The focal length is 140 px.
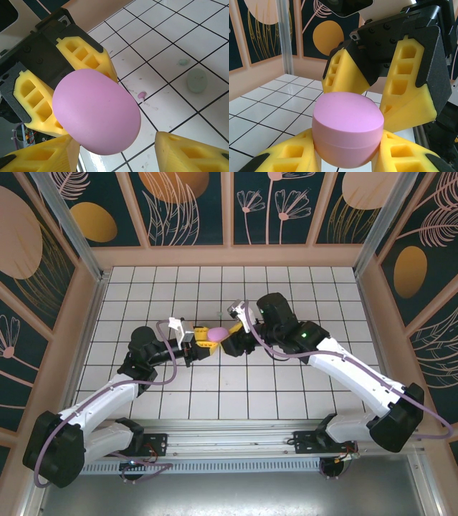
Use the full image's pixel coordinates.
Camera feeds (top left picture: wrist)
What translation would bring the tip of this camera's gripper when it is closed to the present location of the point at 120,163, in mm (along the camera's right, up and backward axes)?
(11, -142, -234)

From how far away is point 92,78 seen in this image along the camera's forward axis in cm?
8.6

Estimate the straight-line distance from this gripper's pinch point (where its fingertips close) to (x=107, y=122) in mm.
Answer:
25

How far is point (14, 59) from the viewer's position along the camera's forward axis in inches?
4.71

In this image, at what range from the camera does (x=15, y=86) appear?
0.339 ft

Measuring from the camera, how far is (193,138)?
0.990 feet

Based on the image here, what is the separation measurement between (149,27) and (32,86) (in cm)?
48.2

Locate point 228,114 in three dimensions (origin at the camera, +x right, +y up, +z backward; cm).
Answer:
(24.5, -5.7, -30.1)

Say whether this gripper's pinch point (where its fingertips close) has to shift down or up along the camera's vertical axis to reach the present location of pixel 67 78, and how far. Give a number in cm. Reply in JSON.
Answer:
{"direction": "up", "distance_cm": 4.0}

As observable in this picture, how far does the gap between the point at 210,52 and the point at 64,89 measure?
1.390ft

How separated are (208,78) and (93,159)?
0.35m

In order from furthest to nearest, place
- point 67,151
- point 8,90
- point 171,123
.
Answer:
point 171,123, point 8,90, point 67,151

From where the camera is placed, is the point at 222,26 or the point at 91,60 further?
the point at 222,26

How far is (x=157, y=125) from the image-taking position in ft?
1.11

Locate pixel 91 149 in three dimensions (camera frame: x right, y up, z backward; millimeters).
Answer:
(-12, -33, -76)

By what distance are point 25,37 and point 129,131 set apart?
0.13m

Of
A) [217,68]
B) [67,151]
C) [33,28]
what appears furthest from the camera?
[217,68]

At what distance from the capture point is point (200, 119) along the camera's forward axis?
1.030 ft

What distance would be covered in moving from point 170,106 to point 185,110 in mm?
34

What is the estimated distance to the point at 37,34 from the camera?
12.8 centimetres

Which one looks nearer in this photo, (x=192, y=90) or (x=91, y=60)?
(x=91, y=60)

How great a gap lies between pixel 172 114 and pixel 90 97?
307mm

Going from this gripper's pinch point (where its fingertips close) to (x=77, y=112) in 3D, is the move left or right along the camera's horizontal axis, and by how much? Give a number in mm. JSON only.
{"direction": "left", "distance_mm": 22}

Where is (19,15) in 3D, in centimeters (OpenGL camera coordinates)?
(-8.0, 6.0, -11.8)

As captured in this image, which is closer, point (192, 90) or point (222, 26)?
point (192, 90)

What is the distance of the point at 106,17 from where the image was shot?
0.61 meters

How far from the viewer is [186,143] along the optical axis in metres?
0.07
